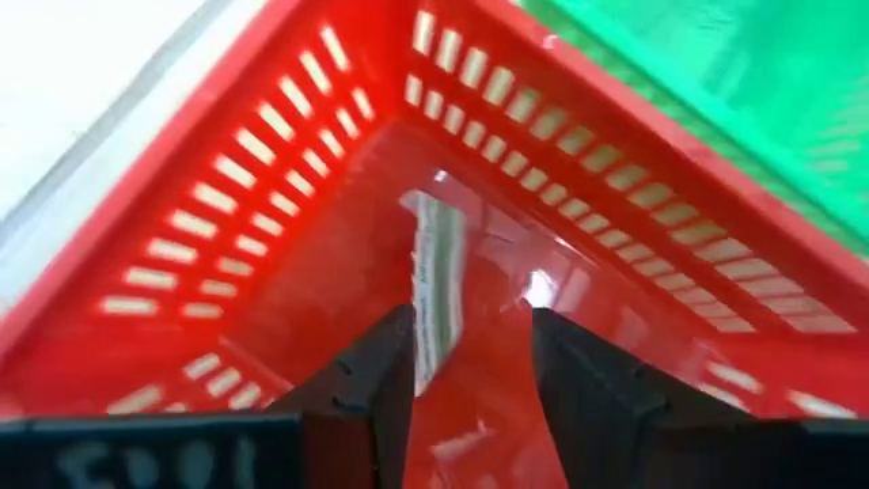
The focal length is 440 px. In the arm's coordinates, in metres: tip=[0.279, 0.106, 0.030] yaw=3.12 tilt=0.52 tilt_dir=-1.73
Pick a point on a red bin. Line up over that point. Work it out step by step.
Red bin: pixel (245, 204)
Going straight down, the gripper lands at: (464, 324)
Error right in the image ~ -0.059 m
Error up in the image ~ 0.030 m
Image right, in the arm's axes = (cos(yaw), sin(yaw)) = (cos(3.12), sin(3.12)) = (-1.000, 0.022)
Image up, in the arm's axes = (-sin(yaw), cos(yaw)) = (-0.022, -1.000)
Move = error right * image right + error up * image up = -0.059 * (-1.000, 0.022) + 0.030 * (-0.022, -1.000) = (0.058, -0.031) m
New position = tip + move = (0.279, 0.106) + (0.058, -0.031) = (0.337, 0.075) m
Length of the move = sqrt(0.058**2 + (-0.031)**2) = 0.066 m
Lined up already (within 0.02 m)? 0.066 >= 0.02, so no
